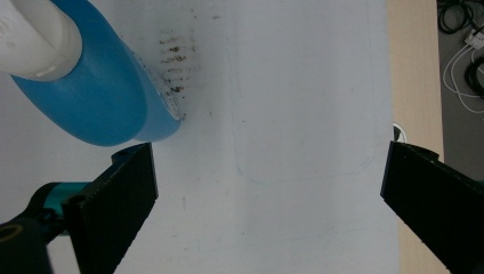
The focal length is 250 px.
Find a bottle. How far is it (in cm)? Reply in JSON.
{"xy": [71, 64], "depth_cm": 10.5}
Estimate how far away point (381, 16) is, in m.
0.311
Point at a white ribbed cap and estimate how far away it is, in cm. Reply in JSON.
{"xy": [41, 42], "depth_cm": 9.1}
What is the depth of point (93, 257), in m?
0.060
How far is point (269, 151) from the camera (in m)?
0.296
